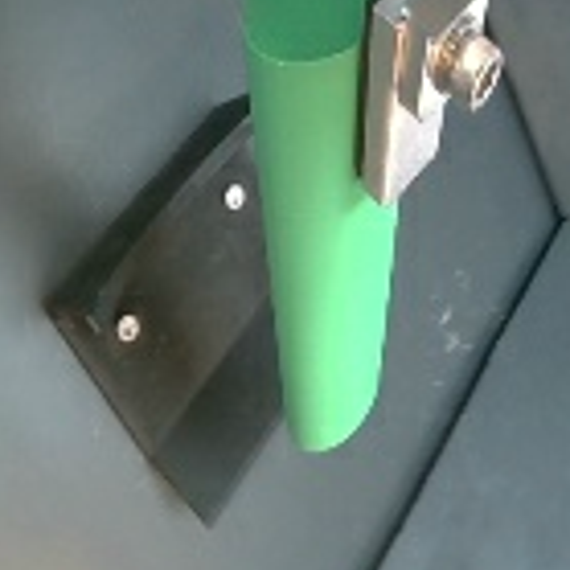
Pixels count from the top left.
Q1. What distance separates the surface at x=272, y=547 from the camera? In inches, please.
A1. 14.5

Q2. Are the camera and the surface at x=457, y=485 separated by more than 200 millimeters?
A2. Yes

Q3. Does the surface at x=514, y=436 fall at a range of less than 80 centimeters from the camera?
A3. Yes

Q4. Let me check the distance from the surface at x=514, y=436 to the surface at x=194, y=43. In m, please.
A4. 0.284

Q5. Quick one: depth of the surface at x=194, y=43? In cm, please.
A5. 33.6

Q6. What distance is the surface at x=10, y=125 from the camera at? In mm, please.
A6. 289

